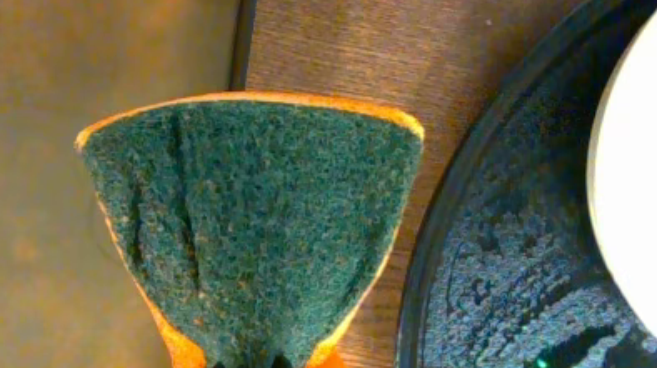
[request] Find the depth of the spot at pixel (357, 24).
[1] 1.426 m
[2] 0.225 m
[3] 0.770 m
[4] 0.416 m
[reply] 2
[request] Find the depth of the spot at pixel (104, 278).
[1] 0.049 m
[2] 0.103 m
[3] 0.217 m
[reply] 3
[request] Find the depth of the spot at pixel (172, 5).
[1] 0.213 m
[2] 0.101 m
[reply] 1
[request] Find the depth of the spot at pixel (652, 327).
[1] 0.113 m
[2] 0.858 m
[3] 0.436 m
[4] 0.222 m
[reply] 4
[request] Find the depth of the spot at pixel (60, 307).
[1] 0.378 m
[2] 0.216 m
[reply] 2
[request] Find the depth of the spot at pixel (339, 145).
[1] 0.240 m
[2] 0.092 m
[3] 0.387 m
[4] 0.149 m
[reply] 2
